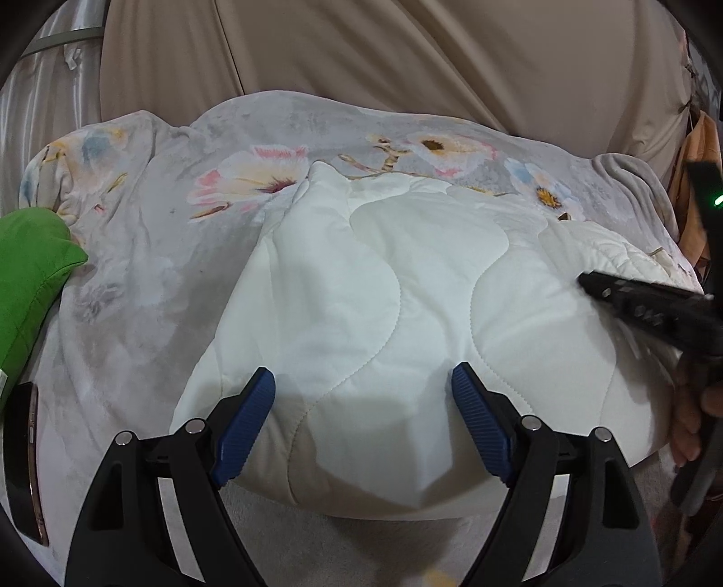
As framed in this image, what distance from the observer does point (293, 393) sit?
11.1 cm

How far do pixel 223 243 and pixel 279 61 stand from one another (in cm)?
46.7

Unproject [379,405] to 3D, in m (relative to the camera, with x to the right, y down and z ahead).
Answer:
(0.008, 0.045, 0.108)

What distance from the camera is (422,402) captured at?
108 mm

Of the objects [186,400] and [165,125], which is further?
[165,125]

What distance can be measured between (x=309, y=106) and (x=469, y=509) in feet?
2.040

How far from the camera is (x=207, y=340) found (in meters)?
0.172

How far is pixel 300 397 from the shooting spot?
0.361ft

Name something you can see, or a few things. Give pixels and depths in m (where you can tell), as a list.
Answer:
- grey floral blanket (149, 253): 0.239 m
- white quilted cover (384, 289): 0.136 m
- green cushion (30, 270)

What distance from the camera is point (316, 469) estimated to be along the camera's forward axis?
0.095m

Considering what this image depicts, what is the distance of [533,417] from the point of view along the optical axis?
0.228ft

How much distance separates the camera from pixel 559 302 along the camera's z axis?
13.6 cm

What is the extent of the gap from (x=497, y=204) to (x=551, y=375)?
160 mm

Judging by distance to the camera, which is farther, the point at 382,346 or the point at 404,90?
the point at 404,90

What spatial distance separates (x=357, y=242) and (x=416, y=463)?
116mm

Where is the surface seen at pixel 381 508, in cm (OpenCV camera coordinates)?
(0.9, 8.8, 9.0)

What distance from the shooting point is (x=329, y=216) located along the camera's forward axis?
165 millimetres
